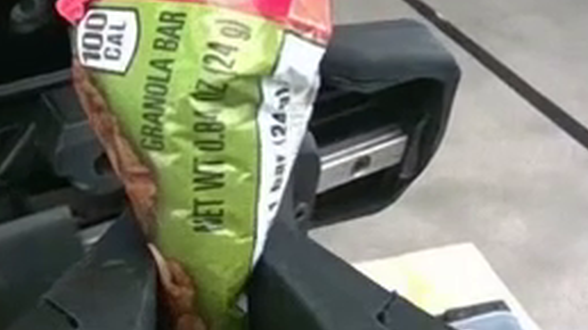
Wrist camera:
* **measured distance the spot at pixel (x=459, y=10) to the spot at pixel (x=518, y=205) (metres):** 1.6
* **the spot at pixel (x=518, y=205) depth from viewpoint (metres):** 2.4
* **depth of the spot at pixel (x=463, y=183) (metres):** 2.5
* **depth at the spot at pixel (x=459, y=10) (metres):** 3.7
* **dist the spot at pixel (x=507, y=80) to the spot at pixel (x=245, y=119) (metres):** 3.1
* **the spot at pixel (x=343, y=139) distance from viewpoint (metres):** 0.2
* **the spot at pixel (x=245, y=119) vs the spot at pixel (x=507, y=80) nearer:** spot at pixel (x=245, y=119)
